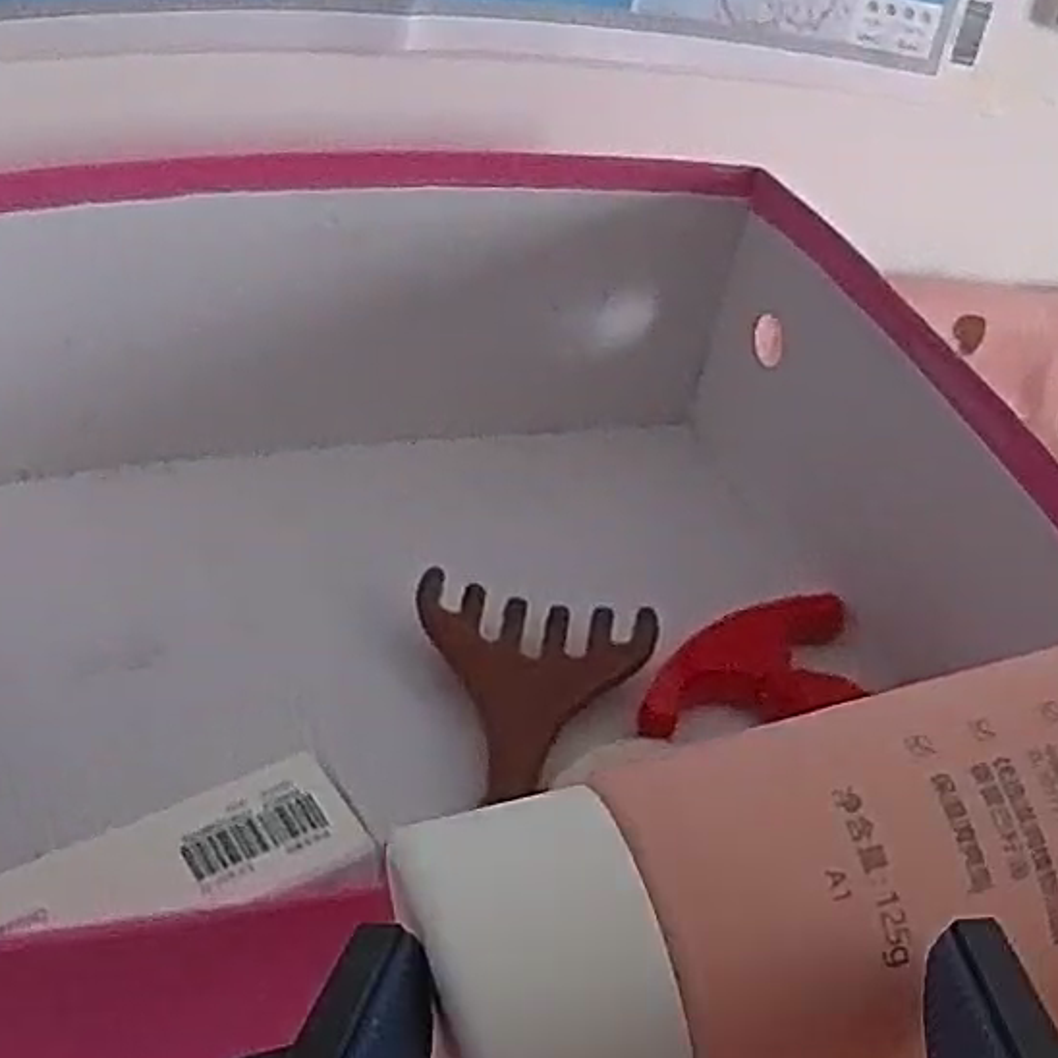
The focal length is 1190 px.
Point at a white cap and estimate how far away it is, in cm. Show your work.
Location: (564, 1022)
Edge pixels: (441, 1014), (668, 954)
Size in pixels = √((668 - 441)² + (1014 - 954)²) = 235 px
Physical size ≈ 2.3 cm
Depth = focal length × physical size / size in pixels = 1190 × 2.3 / 235 = 11.6 cm
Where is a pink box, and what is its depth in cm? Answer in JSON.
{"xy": [93, 473], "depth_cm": 34.3}
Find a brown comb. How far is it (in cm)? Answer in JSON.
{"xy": [522, 690], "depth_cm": 30.8}
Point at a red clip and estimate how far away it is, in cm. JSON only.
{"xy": [736, 665], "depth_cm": 32.8}
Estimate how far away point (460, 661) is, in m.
0.309
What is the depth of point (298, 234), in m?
0.321
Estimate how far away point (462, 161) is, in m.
0.325
